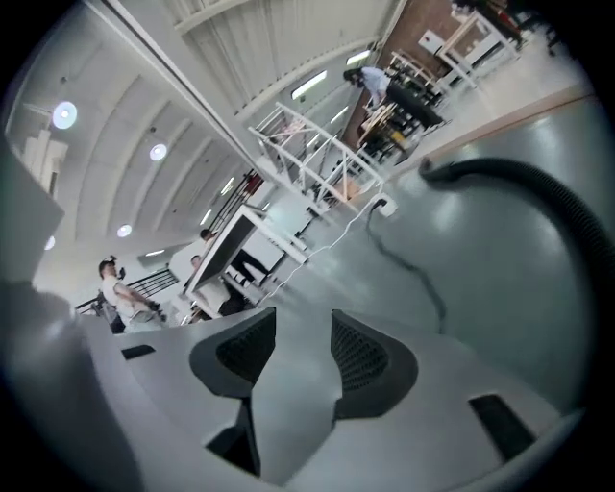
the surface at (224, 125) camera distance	198.2 centimetres
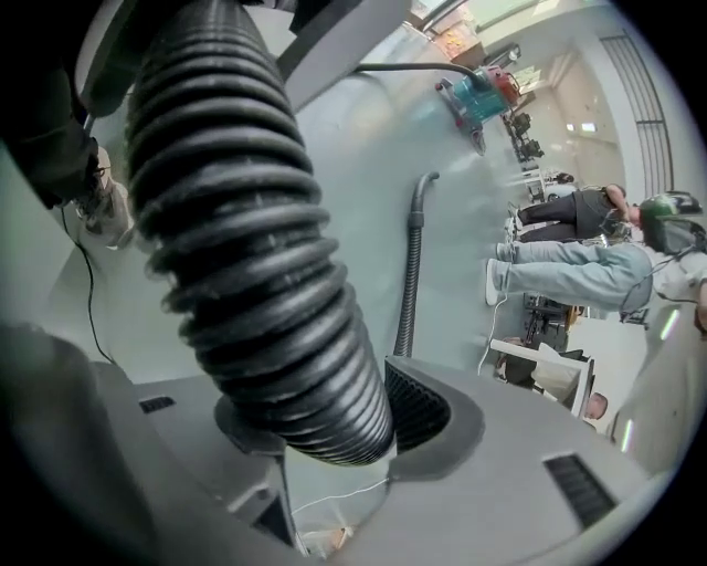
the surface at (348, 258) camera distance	42.8 centimetres
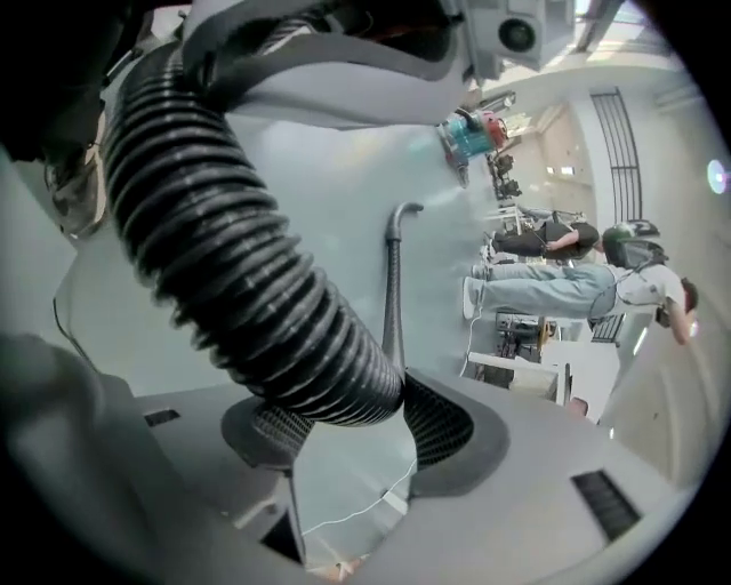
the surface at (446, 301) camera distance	88.5 centimetres
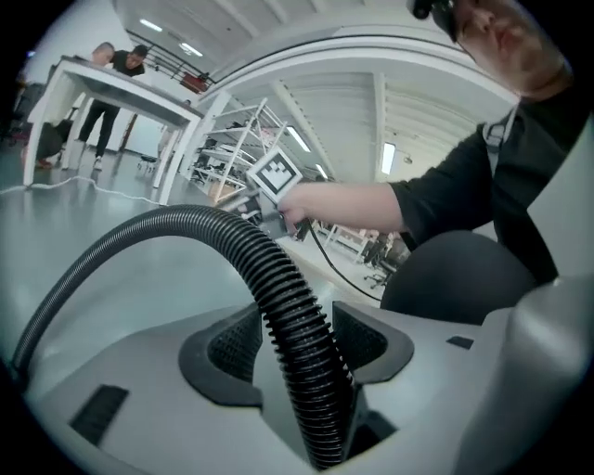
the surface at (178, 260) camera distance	49.2 centimetres
